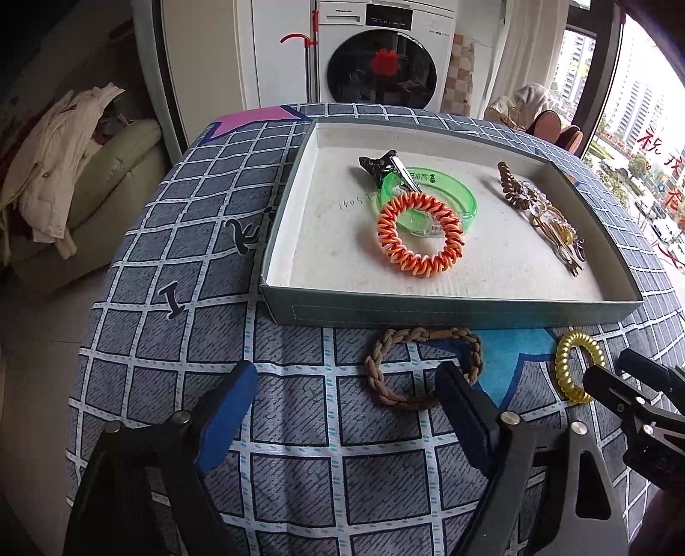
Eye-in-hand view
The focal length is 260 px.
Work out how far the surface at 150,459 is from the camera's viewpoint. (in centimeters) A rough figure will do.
The camera is 5 cm from the surface at 150,459.

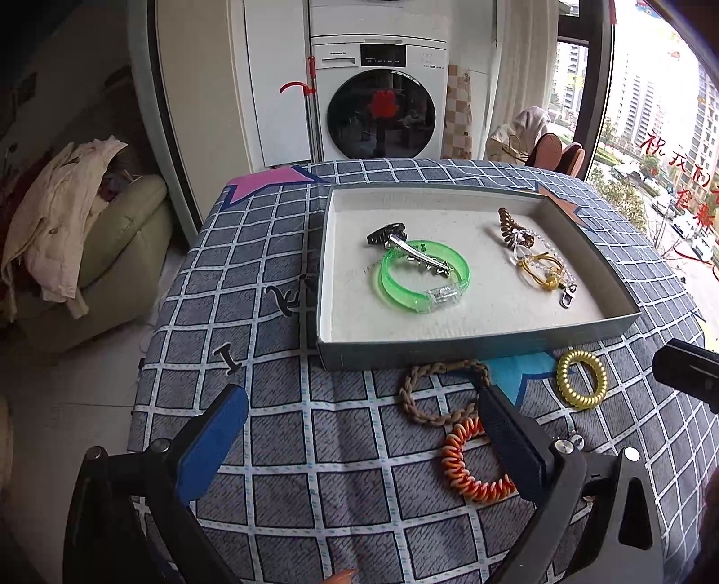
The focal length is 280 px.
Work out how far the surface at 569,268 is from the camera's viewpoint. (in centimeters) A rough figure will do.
The camera is 25 cm from the surface at 569,268.

